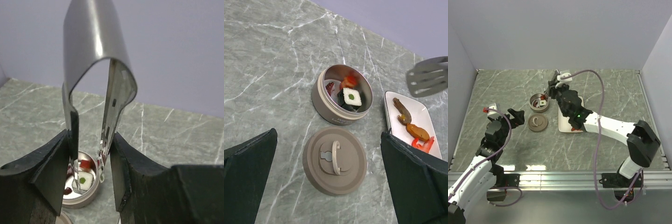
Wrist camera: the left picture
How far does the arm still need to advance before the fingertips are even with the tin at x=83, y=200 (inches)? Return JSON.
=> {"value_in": 0.4}
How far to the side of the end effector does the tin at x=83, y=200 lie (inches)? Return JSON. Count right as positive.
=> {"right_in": -0.7}
